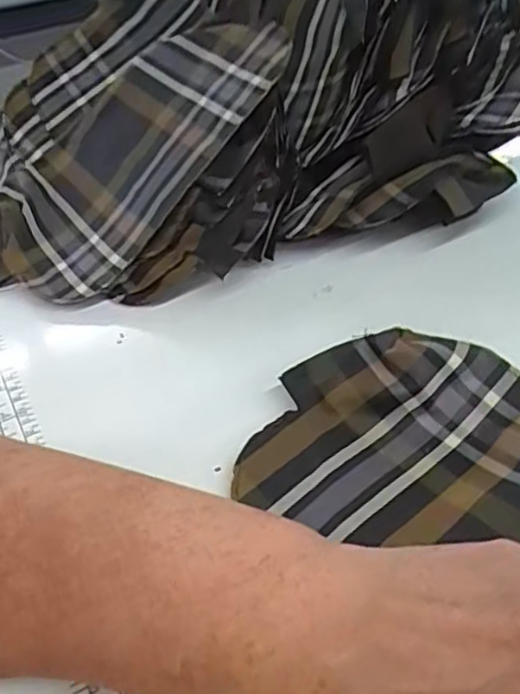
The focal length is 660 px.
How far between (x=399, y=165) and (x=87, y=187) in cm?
21.2

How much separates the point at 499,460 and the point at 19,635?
20.3cm

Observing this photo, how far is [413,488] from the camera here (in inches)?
11.19

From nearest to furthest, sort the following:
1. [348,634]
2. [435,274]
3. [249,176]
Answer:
1. [348,634]
2. [249,176]
3. [435,274]

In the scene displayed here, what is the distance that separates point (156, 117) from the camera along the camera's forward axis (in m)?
0.44

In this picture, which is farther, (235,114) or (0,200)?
(0,200)

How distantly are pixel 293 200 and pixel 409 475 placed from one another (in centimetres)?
20.9

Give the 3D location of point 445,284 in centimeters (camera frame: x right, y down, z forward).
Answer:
(12.6, -4.2, 45.0)

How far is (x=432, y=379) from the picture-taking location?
0.31 m

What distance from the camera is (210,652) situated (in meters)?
0.19

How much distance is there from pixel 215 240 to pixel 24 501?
22.1 cm

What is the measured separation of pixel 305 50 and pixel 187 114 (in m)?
0.12

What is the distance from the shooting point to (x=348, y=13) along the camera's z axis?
45.6 cm

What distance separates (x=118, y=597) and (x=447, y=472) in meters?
0.16

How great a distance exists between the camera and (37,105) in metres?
0.52

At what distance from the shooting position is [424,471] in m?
0.29

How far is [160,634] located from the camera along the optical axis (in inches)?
7.59

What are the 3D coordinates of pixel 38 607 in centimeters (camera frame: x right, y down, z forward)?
(-6.9, 8.1, 20.6)

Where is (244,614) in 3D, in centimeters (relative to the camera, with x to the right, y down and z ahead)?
(-0.4, 7.7, 19.0)

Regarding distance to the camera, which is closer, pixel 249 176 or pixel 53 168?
pixel 249 176

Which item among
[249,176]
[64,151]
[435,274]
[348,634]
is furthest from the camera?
[64,151]

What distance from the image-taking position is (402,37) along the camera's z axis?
39.9 cm
